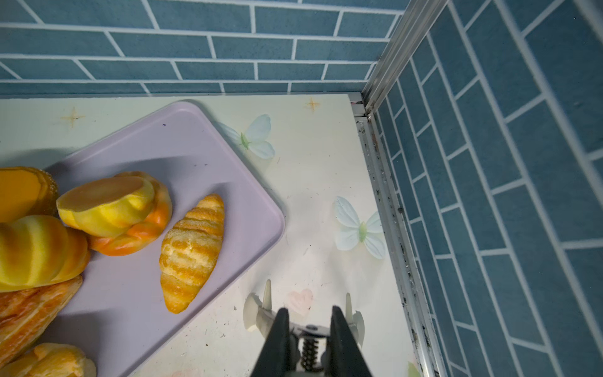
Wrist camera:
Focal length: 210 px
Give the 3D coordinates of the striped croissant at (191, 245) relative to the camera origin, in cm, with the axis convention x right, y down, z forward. (-13.7, 5.4, 25.2)
